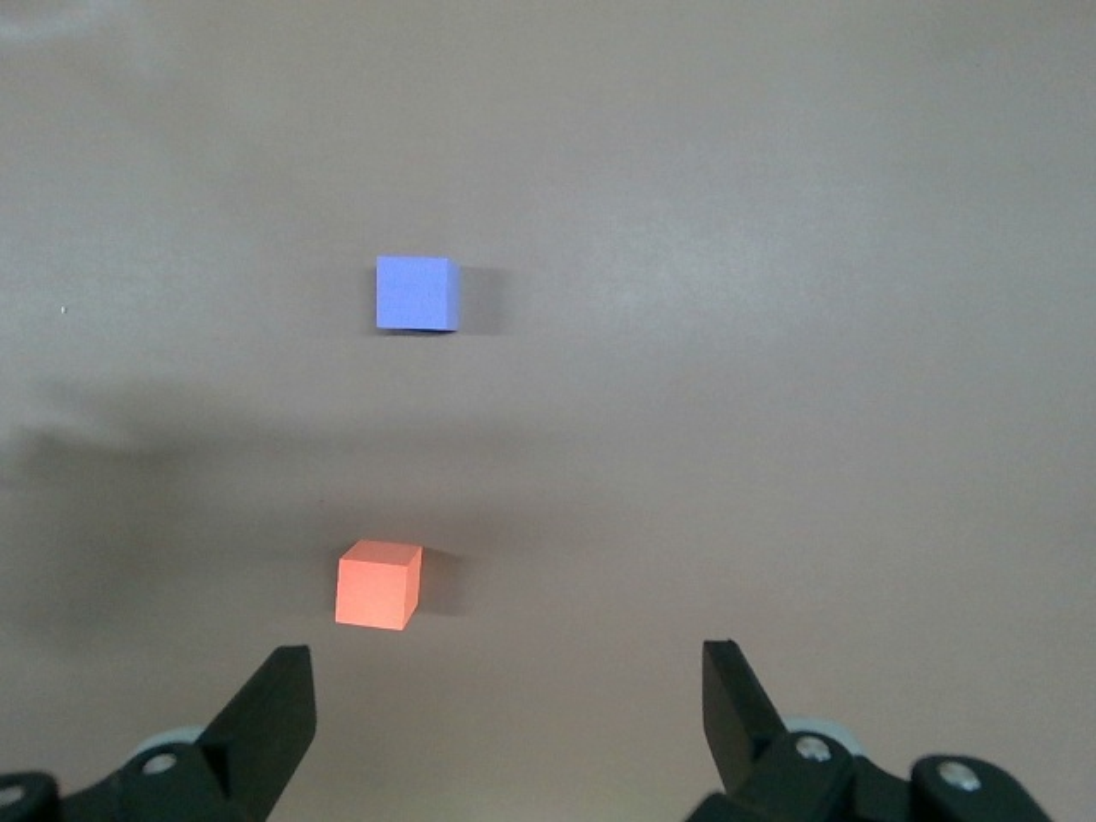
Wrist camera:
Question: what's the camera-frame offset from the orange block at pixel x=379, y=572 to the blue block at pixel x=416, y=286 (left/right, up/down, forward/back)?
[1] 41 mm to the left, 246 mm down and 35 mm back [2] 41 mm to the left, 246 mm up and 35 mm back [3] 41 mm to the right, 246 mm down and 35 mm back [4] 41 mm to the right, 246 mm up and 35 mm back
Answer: 4

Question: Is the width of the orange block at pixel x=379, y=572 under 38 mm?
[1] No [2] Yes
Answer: 1

